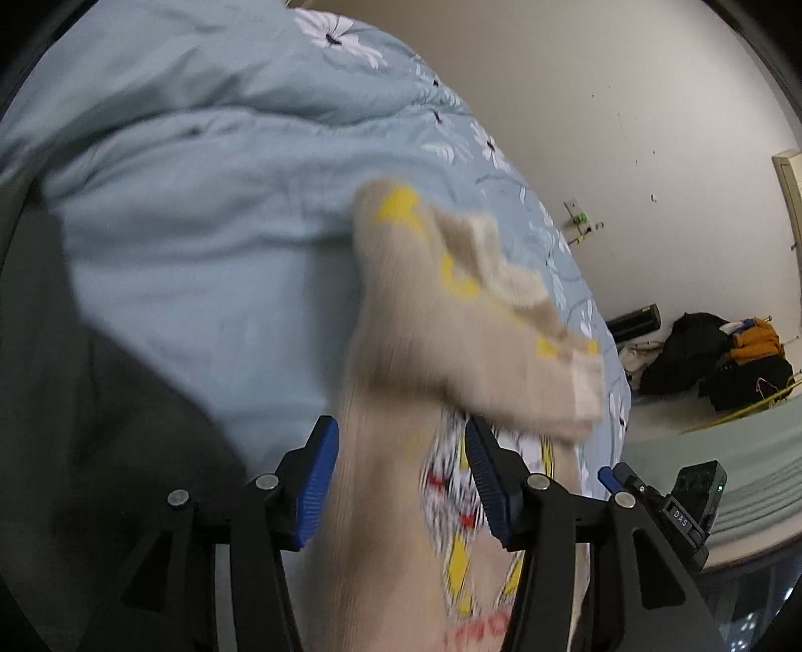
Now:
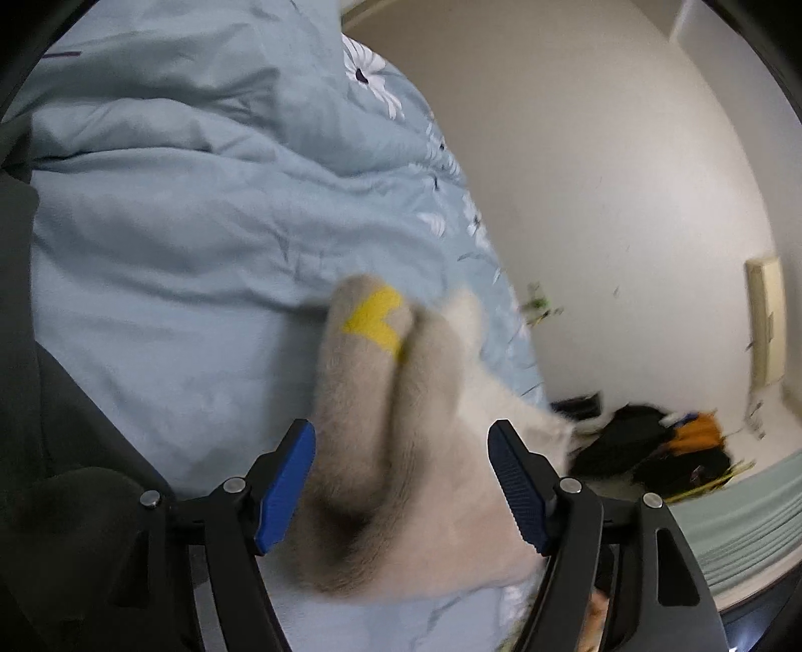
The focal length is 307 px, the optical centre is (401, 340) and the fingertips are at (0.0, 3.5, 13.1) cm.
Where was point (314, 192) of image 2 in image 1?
[299, 140]
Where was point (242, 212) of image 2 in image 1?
[240, 173]
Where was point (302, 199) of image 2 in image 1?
[289, 148]
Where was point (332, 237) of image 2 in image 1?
[327, 171]
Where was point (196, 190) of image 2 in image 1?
[195, 168]
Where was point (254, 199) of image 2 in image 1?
[247, 161]
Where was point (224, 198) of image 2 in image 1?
[221, 167]
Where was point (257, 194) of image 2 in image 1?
[249, 156]
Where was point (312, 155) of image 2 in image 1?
[299, 118]
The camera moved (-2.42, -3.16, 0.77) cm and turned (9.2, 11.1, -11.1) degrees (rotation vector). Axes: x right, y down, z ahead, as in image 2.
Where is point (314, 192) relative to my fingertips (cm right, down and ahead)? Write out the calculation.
In image 1: (299, 140)
Lens distortion: large, but it has little effect on this depth
With the camera's turn undone = (299, 140) rotated by (-9.2, -11.1, 11.1) degrees = (278, 172)
Parallax in x = 278 - 314 = -36 px
Pixels from centre = 278 - 401 = -123 px
Depth = (focal length * move right - pixels from centre * move ahead) / parallax = (307 * (-2.42) - (-123) * 0.77) / (-36) = (-742.94 - (-94.71)) / (-36) = -648.23 / (-36) = 18.0 cm
Right of the camera ≈ -5.7 cm
Down from the camera ≈ -9.7 cm
From the fingertips = (right, down, depth) - fingertips = (-5.7, -9.7, 18.0) - (0.0, 3.5, 13.1) = (-5.7, -13.2, 4.9) cm
Would the fingertips close on that exact spot? no
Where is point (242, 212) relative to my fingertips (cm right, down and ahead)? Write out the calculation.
In image 1: (240, 173)
Lens distortion: too large to triangulate
Estimated depth ≈ 14.0 cm
Right of the camera ≈ -8.6 cm
Down from the camera ≈ -6.9 cm
From the fingertips = (right, down, depth) - fingertips = (-8.6, -6.9, 14.0) - (0.0, 3.5, 13.1) = (-8.6, -10.4, 0.9) cm
Would the fingertips close on that exact spot? no
